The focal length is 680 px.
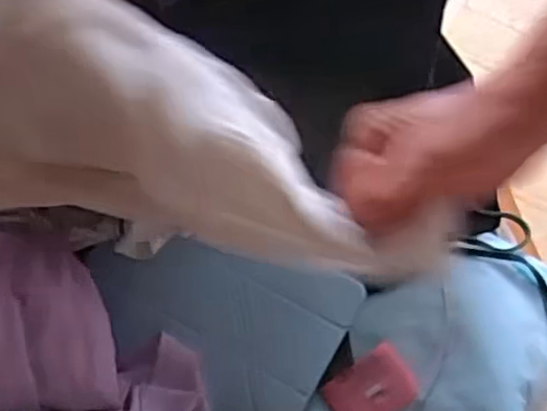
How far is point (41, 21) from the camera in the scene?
439mm

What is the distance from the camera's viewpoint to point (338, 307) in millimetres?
609

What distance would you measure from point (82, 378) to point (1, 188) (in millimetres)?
176

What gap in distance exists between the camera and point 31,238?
0.63 m

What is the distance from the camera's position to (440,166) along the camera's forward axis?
32.2 centimetres

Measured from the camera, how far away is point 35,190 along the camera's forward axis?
0.55m

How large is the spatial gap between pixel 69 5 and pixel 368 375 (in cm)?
39.0

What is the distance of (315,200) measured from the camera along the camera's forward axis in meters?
0.36

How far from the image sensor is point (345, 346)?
0.60 meters

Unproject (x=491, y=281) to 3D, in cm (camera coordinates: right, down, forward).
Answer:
(20.5, 7.4, 64.4)

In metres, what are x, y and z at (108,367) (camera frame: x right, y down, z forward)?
(-0.149, 0.146, 0.595)

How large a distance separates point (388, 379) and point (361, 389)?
26mm

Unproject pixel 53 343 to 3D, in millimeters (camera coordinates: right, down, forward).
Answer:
(-194, 122, 584)

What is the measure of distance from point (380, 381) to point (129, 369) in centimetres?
22.8

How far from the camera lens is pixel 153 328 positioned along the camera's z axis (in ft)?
2.04

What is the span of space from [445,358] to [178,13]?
396 millimetres

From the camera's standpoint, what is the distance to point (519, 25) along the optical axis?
1.36 metres
